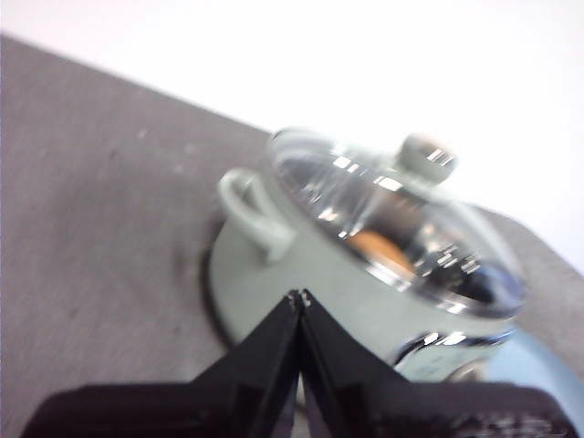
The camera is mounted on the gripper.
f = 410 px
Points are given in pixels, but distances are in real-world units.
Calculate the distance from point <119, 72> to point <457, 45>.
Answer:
It comes to 25 inches.
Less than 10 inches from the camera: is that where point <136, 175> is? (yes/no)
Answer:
No
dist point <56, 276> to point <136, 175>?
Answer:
Looks like 8 inches.
